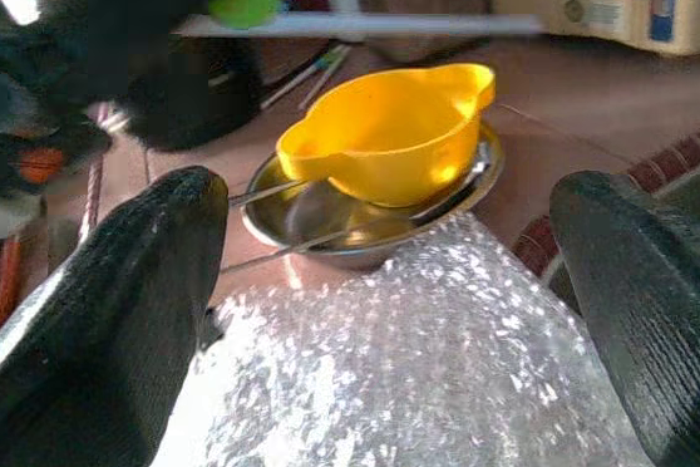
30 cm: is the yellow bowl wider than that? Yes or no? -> No.
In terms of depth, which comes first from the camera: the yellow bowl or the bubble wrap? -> The bubble wrap.
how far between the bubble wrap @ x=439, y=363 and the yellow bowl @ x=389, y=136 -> 19.4 cm.
